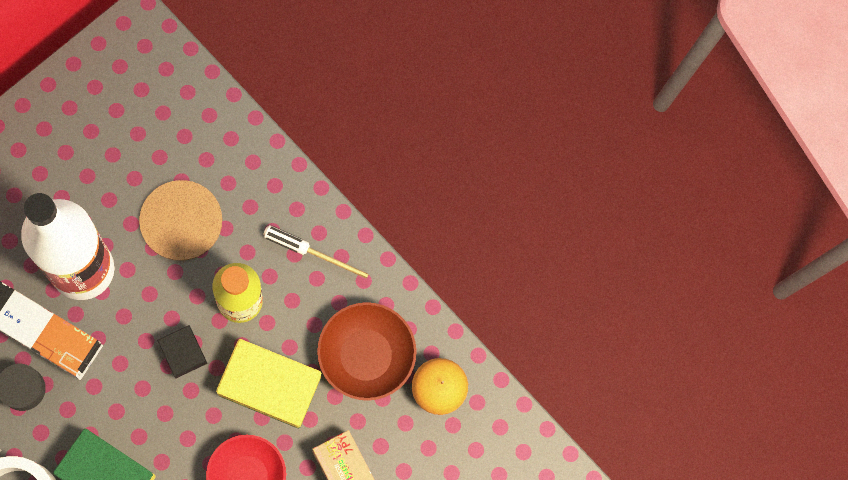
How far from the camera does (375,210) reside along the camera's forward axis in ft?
8.450

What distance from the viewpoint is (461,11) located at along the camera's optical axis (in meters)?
2.666

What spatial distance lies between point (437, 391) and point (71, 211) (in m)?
0.461

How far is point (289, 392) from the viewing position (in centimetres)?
177.5

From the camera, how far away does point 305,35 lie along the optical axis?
263.5 cm

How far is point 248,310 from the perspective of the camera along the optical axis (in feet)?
5.784

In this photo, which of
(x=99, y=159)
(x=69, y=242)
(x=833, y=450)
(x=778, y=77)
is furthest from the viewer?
(x=833, y=450)

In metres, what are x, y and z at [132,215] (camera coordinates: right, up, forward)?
(-0.350, 0.029, 1.844)

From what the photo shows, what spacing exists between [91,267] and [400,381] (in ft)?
1.242

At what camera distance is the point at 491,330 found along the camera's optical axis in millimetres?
2545

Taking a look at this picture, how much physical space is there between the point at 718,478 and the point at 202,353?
1.070 m

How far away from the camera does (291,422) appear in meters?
1.769

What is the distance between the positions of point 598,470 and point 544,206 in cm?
84.8

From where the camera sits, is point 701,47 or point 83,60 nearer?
point 83,60

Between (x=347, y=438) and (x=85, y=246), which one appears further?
(x=347, y=438)

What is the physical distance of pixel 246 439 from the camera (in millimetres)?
1770

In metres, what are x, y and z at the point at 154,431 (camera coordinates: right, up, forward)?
(-0.314, -0.223, 1.790)
